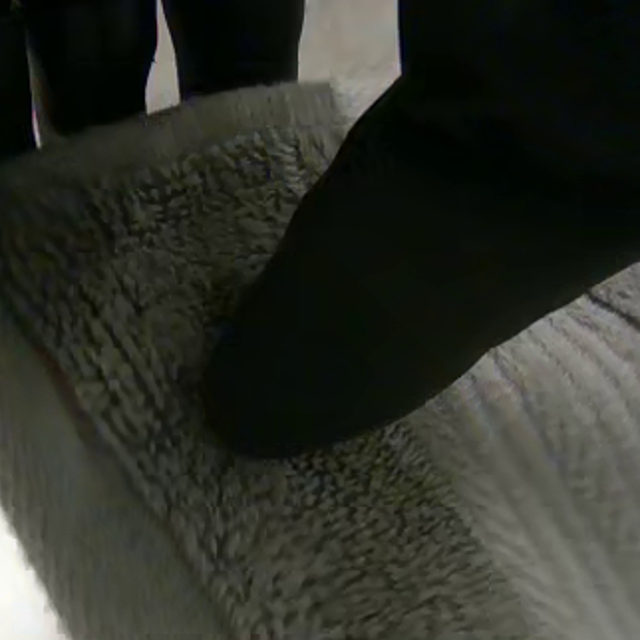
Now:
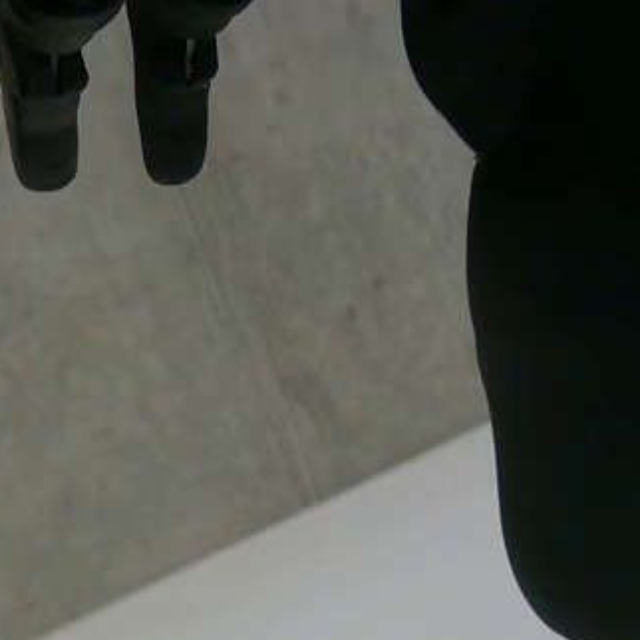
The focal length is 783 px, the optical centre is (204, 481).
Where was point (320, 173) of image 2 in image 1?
out of view
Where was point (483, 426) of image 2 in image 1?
hidden
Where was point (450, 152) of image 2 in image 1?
out of view
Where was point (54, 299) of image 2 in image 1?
out of view
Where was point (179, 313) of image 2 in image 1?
out of view
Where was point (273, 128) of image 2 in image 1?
out of view
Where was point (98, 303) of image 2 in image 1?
out of view
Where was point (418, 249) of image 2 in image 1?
out of view
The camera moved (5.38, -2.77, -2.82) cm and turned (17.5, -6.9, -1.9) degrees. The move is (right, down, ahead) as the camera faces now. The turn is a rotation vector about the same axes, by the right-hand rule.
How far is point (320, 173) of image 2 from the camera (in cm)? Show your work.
Match in image 1: out of view, so can't triangulate
Estimated depth: about 70.3 cm
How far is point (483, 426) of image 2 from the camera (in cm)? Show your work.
Match in image 1: hidden, so can't triangulate
Estimated depth: about 76.3 cm
